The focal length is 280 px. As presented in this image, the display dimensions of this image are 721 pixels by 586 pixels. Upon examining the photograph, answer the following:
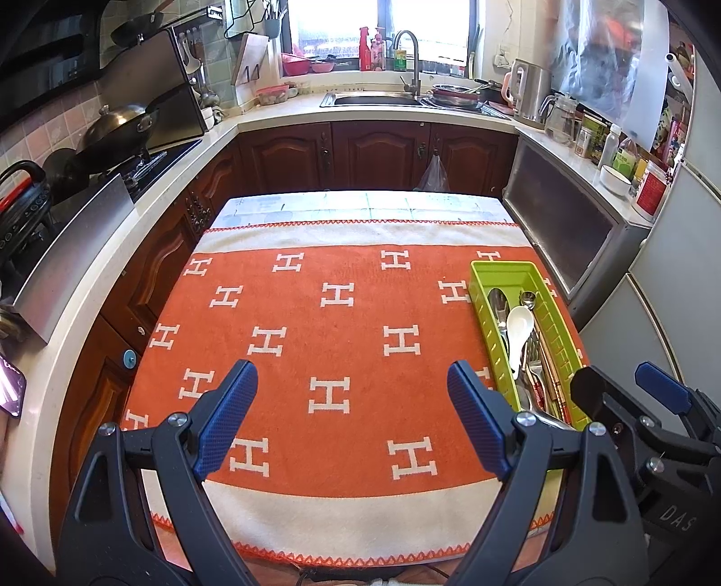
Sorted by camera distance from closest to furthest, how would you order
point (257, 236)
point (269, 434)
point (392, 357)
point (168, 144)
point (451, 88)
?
point (269, 434)
point (392, 357)
point (257, 236)
point (168, 144)
point (451, 88)

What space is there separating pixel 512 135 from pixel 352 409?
113.3 centimetres

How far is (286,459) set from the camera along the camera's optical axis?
0.795 feet

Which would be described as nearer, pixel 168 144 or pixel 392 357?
pixel 392 357

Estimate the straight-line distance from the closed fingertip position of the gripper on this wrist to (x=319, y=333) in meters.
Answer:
0.23

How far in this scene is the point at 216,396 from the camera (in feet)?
0.28

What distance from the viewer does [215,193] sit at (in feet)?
2.47

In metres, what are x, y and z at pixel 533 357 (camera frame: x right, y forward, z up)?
(0.235, 0.297, -0.096)

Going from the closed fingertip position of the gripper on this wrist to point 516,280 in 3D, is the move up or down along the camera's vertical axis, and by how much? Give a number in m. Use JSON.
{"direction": "up", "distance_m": 0.039}

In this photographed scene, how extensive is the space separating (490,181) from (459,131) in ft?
0.91

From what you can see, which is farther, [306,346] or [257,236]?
[257,236]

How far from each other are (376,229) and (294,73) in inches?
48.81

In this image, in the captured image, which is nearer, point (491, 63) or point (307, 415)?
point (307, 415)

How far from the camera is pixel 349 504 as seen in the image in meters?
0.21

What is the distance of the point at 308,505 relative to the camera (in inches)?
8.18

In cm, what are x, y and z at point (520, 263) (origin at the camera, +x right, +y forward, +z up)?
(25.6, 37.0, 3.1)

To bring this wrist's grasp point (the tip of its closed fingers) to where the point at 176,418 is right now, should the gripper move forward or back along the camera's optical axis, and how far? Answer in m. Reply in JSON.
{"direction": "back", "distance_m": 0.062}

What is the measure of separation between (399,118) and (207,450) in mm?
1034

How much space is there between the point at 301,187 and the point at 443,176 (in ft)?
1.86

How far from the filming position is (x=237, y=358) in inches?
12.81

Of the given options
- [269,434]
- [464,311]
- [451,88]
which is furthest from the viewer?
[451,88]

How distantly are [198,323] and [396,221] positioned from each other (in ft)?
1.27

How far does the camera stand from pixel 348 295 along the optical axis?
39.5 centimetres

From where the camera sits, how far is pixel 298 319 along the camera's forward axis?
36.8 centimetres

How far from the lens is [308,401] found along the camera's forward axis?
0.29 m

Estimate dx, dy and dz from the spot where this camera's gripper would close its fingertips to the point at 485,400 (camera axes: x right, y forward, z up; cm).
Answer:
(4.7, -4.7, -0.6)

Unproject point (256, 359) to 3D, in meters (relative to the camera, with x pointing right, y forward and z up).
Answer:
(-0.121, 0.326, -0.095)
